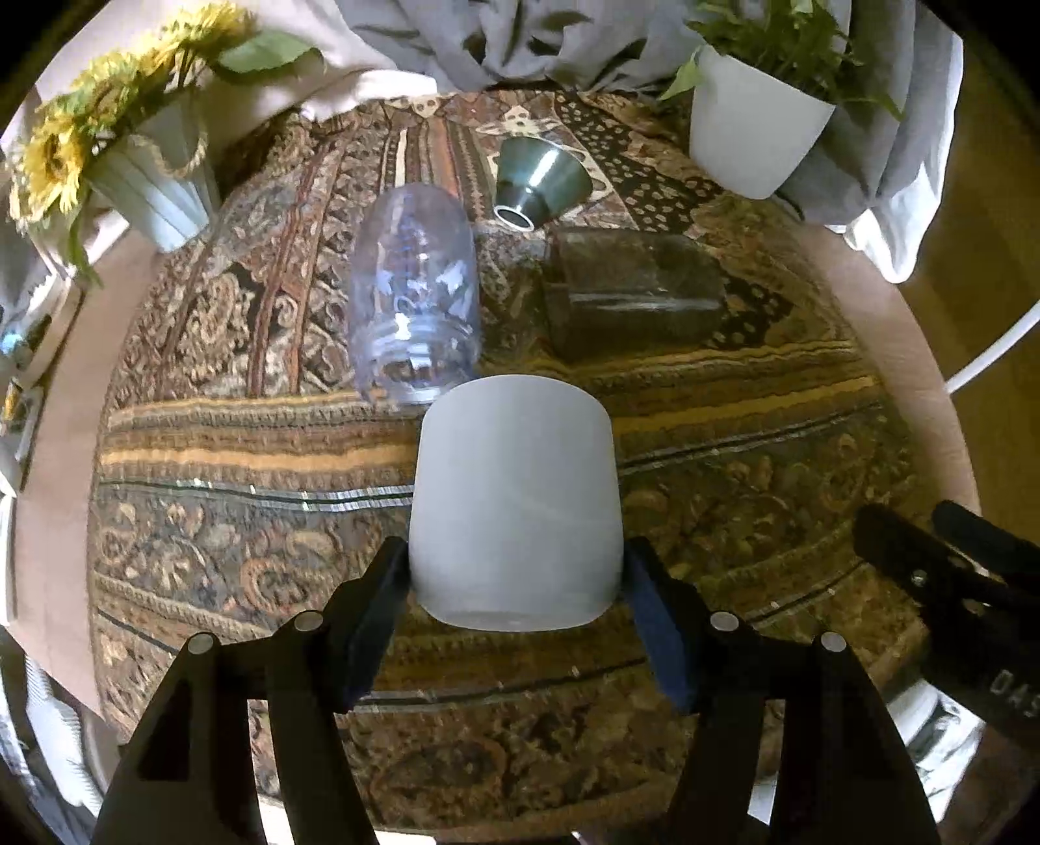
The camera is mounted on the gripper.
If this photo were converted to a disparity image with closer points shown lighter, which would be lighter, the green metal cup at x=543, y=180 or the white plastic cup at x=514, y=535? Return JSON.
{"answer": "the white plastic cup"}
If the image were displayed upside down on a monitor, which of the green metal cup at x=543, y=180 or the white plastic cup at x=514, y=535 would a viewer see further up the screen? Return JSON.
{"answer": "the white plastic cup"}
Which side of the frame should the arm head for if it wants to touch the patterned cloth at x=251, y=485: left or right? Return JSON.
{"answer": "left"}
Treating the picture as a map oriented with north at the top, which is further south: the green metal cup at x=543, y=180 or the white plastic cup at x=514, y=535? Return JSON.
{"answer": "the white plastic cup"}
